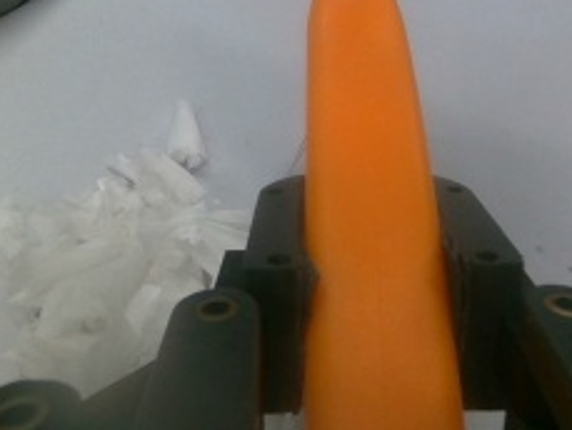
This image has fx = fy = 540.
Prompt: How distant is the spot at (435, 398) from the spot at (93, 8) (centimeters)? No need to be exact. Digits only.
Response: 23

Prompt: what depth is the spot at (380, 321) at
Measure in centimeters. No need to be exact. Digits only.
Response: 8

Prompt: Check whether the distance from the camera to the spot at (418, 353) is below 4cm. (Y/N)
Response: N.

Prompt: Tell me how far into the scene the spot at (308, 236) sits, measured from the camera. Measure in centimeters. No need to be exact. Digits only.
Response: 9

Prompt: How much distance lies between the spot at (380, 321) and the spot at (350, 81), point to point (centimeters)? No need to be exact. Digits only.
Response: 6

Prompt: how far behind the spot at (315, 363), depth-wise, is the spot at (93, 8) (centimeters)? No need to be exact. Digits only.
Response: 16

